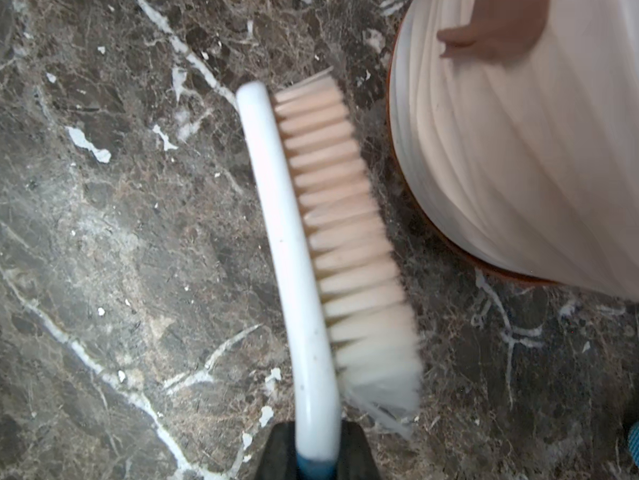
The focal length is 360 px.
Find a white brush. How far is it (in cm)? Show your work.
Position in the image: (291, 244)
Edges: (304, 81), (360, 408)
Apparent size = sqrt((360 - 304)^2 + (408 - 81)^2) = 332 px
Real size: about 8.2 cm
Depth = focal length * real size / apparent size = 360 * 8.2 / 332 = 8.9 cm
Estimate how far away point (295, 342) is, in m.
0.081
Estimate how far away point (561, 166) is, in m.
0.103
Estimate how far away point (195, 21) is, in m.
0.229
